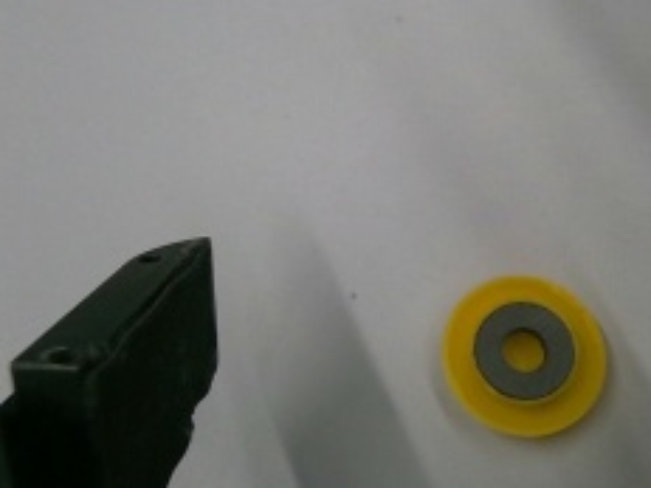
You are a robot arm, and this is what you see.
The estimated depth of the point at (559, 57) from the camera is 5 inches.
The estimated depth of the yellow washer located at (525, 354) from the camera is 4 inches.
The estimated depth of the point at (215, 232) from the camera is 5 inches.
